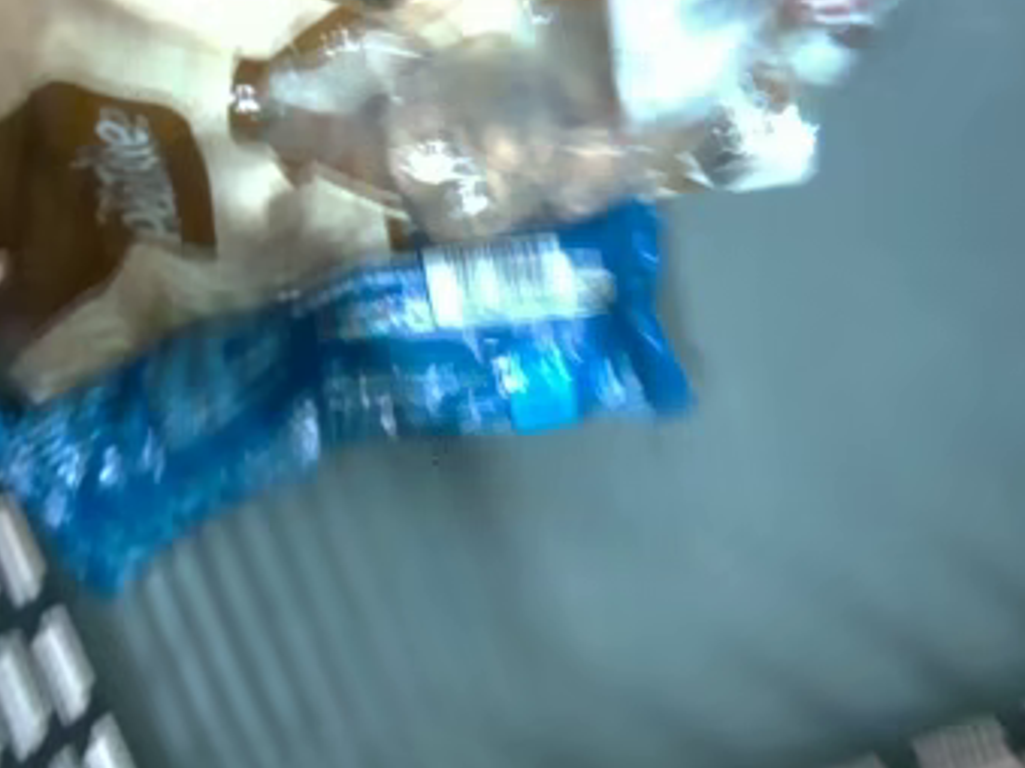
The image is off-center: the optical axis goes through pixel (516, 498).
(1) What is the position of the barcode expressed in the camera frame? Axes: x forward, y right, z up. Answer in mm.
Solution: (268, -3, 59)
(2) Provide the 3D position vector of the blue packet in the camera's frame, axes x forward, y right, z up, in mm.
Solution: (273, -9, 44)
